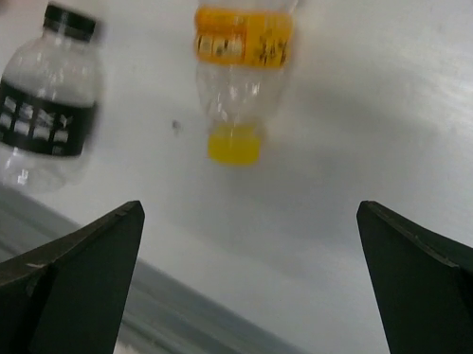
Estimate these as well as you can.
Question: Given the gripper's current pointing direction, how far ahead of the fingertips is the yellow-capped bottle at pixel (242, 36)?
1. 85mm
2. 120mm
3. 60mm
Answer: 1

